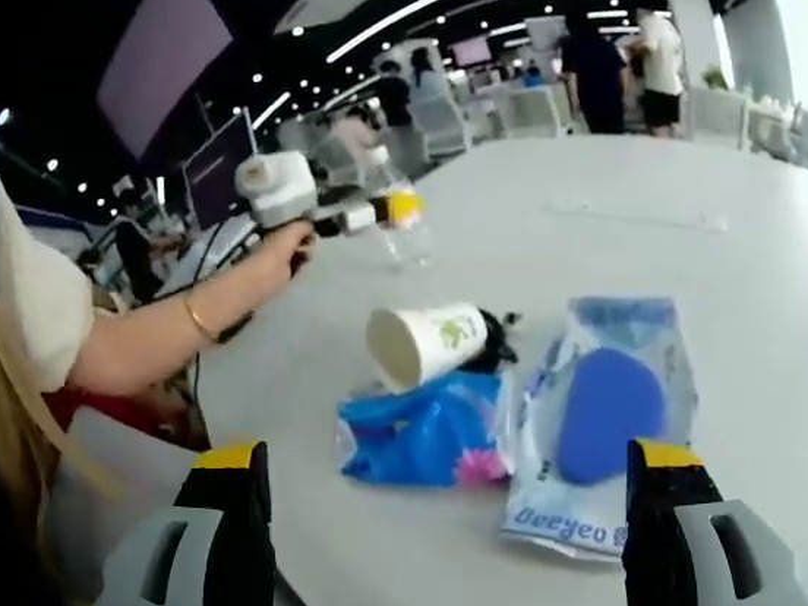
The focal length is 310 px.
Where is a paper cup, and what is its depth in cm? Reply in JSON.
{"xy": [414, 344], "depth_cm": 21.4}
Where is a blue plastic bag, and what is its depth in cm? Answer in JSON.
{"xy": [436, 434], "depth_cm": 19.5}
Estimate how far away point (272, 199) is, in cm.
24.0
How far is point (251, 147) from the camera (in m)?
0.504
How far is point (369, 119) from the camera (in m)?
2.393
